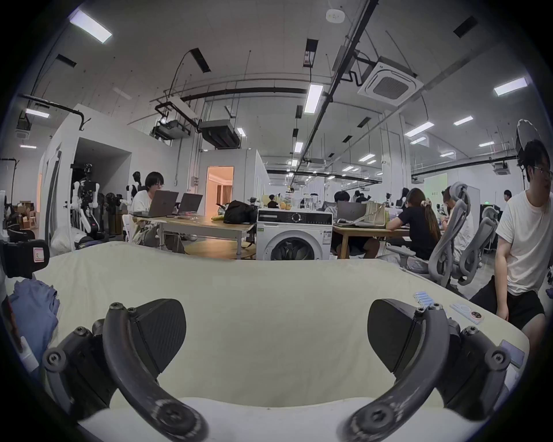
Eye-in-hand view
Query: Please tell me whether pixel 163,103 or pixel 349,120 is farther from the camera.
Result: pixel 349,120
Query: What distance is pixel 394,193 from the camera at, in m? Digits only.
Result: 4.96
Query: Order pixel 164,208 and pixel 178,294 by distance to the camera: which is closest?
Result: pixel 178,294
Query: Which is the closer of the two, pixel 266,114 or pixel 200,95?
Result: pixel 200,95
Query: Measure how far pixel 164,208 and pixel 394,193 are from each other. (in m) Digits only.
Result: 6.55
